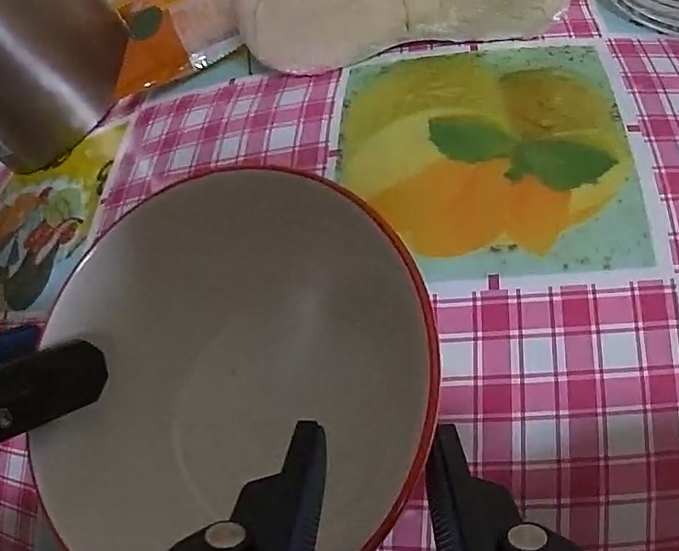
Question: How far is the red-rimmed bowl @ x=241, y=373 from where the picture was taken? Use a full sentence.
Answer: The distance between the lens and the red-rimmed bowl @ x=241, y=373 is 15.2 centimetres.

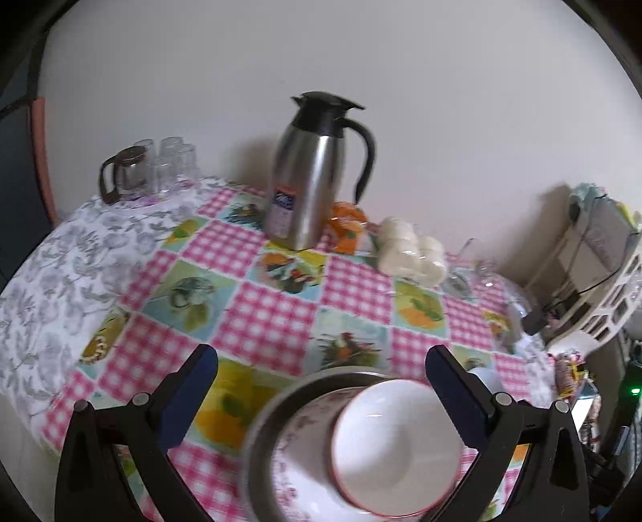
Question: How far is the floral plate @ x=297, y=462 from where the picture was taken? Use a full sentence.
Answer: The distance between the lens and the floral plate @ x=297, y=462 is 18.1 centimetres.

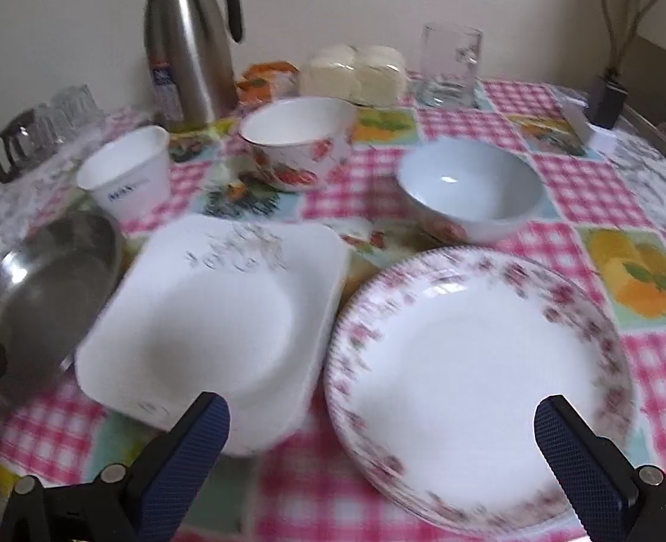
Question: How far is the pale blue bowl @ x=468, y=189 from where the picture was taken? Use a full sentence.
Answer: The distance between the lens and the pale blue bowl @ x=468, y=189 is 28.9 centimetres.

